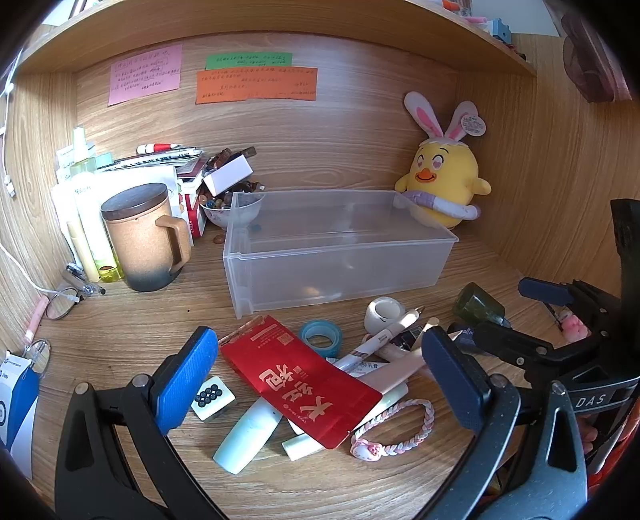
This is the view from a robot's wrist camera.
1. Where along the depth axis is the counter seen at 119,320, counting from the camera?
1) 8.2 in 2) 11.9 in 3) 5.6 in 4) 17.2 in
1
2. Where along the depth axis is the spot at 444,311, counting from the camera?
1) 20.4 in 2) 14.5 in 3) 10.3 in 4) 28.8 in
3
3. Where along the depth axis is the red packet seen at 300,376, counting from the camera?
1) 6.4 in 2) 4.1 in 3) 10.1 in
1
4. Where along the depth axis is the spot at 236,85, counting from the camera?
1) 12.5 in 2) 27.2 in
1
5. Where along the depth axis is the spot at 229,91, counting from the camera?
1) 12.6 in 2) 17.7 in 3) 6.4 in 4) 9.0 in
1
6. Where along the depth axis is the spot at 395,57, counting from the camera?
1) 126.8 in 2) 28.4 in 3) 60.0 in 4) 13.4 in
4
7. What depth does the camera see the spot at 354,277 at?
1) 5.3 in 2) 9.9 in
2
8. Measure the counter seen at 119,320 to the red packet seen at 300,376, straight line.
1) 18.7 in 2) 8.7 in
2
